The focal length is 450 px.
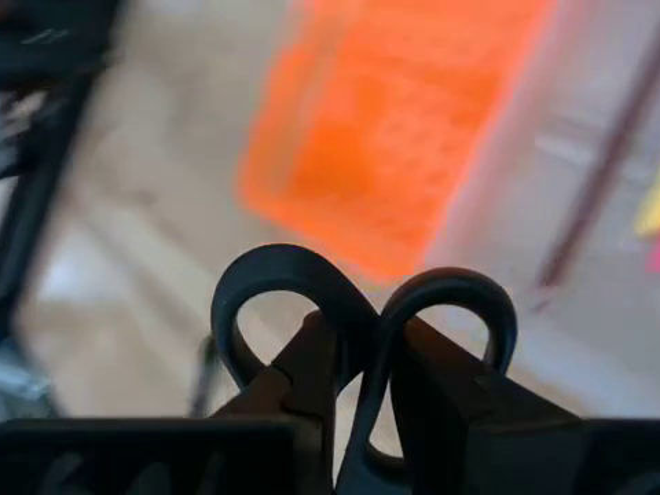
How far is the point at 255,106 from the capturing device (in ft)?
0.997

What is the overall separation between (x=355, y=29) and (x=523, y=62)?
10.0 centimetres

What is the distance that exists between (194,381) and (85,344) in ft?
0.493

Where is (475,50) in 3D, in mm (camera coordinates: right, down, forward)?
(72, -99, 223)

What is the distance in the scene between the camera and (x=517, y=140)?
0.210m

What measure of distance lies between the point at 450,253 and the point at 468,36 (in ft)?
0.361

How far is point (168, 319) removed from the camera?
33.9cm

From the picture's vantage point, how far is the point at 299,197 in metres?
0.274

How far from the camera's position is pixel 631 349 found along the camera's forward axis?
0.593ft

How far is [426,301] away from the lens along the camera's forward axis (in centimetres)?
8.8

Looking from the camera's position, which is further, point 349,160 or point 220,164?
point 220,164

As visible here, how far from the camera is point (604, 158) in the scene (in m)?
0.190

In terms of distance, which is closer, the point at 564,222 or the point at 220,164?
the point at 564,222

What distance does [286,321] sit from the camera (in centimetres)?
27.8

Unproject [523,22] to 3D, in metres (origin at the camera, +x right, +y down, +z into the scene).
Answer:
(0.091, -0.106, 0.211)

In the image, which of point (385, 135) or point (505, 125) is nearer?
point (505, 125)

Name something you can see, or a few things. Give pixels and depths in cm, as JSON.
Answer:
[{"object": "black-handled scissors", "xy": [363, 310], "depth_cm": 9.4}]

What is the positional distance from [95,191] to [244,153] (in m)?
0.188
